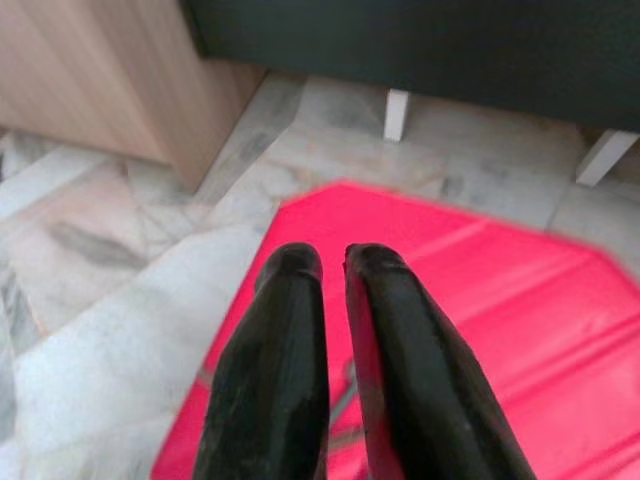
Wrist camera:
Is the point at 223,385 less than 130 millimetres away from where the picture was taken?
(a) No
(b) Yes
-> b
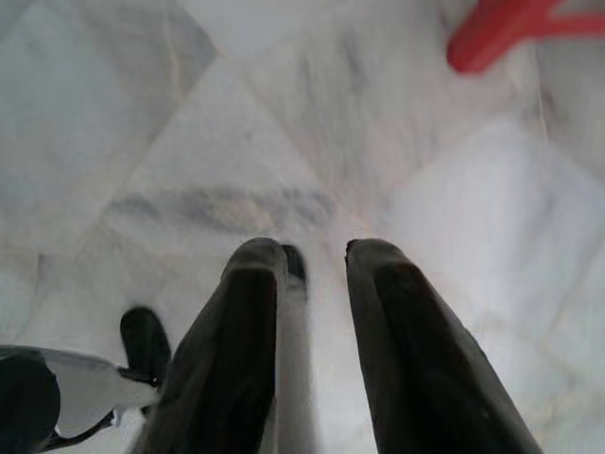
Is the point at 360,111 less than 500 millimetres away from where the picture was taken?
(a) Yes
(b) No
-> b
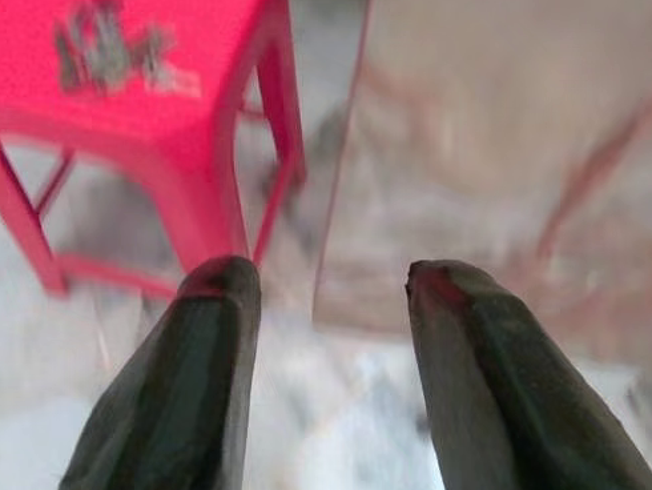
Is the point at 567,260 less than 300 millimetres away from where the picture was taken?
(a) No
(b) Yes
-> a
